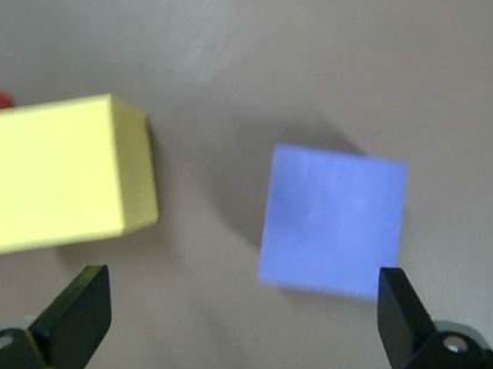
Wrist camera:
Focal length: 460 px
If I drag the purple block at <332, 217> straight toward the yellow block at <57, 172>, which way does it move in the image, left or right?
left
Working rightmost-first in the camera view, which should be grasped before the other, the purple block at <332, 217> or the yellow block at <57, 172>?
the purple block
